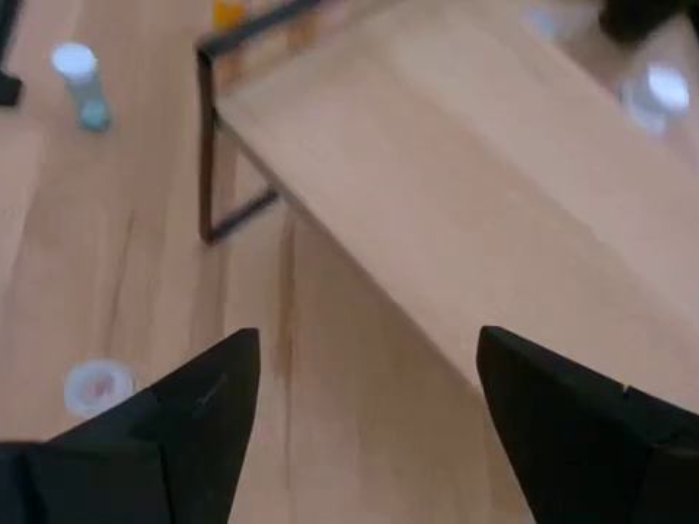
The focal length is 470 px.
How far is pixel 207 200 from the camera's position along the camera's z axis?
0.275 metres

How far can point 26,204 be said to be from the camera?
0.312m

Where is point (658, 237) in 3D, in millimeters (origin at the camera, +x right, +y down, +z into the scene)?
(158, -12, 249)

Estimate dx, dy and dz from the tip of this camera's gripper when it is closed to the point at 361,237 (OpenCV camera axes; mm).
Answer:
(1, -29, 93)

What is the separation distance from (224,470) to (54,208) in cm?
30.9

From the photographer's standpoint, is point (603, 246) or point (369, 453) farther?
point (369, 453)

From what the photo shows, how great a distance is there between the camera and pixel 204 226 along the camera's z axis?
0.311m

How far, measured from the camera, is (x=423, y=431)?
1.071 ft

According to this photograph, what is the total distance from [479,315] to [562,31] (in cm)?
46.6

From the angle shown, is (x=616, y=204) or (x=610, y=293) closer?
(x=610, y=293)

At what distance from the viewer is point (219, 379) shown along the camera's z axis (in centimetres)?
7.6

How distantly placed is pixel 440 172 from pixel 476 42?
3.78 inches

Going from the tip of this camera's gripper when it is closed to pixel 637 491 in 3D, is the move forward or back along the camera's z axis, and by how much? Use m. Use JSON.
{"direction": "back", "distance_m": 0.048}

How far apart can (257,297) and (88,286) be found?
11.2cm

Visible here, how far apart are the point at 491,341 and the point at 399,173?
134 mm

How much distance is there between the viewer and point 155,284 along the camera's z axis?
12.39 inches

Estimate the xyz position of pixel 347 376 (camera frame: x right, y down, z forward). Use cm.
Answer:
(-0.2, 7.9, 32.7)

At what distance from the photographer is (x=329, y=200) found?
0.206 meters

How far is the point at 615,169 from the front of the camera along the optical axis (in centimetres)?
26.1

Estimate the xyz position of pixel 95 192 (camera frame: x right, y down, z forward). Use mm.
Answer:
(-183, -50, 327)

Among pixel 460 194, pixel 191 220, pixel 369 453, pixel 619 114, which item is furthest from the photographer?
pixel 191 220

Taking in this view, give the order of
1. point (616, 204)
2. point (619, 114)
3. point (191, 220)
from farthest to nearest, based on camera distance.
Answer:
point (191, 220), point (619, 114), point (616, 204)

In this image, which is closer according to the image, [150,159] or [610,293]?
[610,293]

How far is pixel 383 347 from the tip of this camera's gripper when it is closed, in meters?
0.237

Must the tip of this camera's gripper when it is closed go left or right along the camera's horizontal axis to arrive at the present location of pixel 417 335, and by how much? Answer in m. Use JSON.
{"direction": "right", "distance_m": 0.024}

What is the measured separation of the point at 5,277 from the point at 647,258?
0.375 metres

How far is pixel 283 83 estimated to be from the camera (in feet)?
0.730
